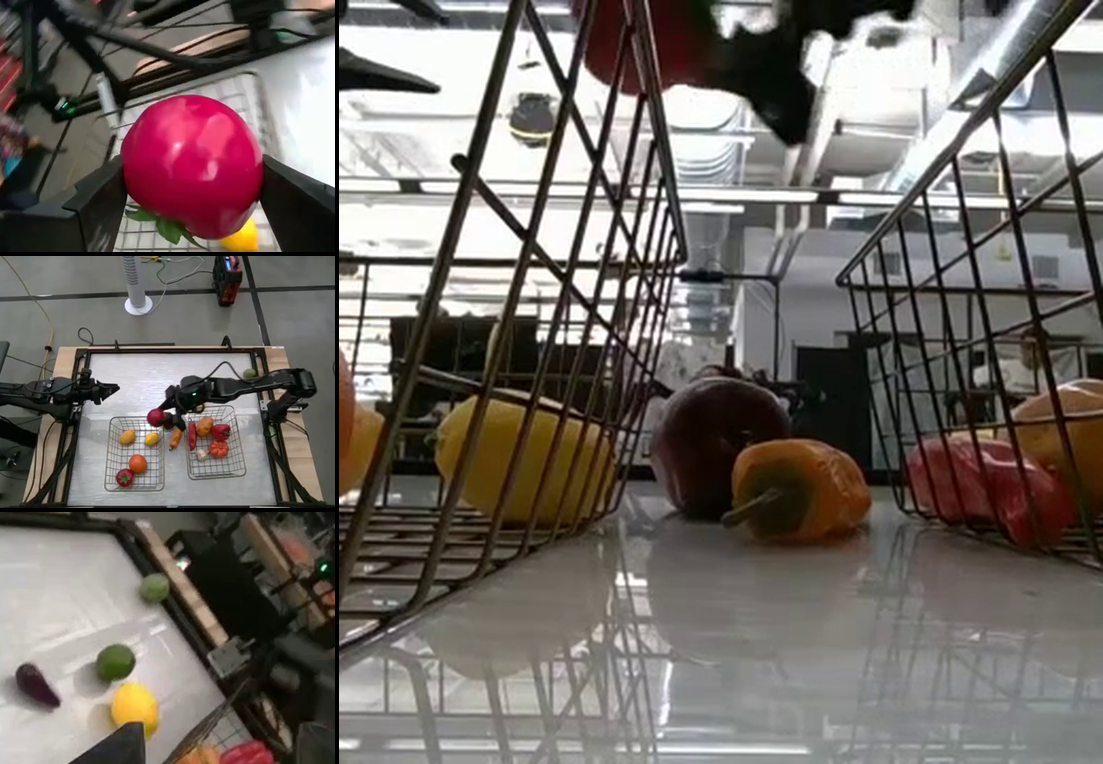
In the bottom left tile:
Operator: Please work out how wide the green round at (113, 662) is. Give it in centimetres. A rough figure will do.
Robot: 5 centimetres
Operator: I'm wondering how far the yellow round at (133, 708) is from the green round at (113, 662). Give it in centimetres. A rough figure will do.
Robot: 7 centimetres
